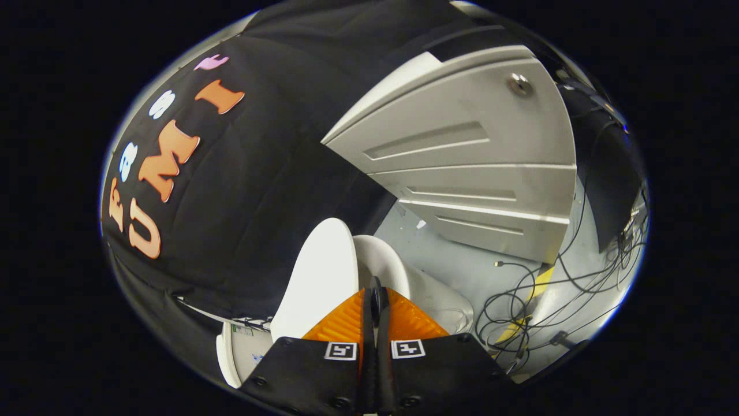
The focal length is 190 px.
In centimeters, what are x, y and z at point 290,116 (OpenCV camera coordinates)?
(-49.5, -64.2, 87.1)

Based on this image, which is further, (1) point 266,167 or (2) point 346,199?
(2) point 346,199

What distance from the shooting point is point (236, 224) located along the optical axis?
872mm

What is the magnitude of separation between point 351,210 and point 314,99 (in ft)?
3.091

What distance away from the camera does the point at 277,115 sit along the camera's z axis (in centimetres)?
82.4

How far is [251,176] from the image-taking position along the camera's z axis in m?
0.861

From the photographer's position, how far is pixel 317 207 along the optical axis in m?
1.189

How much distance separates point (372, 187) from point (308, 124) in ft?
2.333

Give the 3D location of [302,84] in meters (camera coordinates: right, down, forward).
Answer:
(-0.445, -0.904, 0.809)

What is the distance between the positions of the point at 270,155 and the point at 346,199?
0.630 metres

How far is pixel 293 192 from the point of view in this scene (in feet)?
3.461

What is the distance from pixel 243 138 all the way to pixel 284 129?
25.2cm

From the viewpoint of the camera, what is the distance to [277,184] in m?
0.978

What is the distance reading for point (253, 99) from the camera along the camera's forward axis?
686 millimetres

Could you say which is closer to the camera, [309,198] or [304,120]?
[304,120]

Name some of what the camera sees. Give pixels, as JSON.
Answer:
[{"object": "white rounded ceramic toilet bowl", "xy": [404, 282]}, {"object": "white cistern", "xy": [240, 349]}]

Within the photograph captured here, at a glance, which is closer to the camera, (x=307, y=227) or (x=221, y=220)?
(x=221, y=220)

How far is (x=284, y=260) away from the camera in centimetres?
114.5
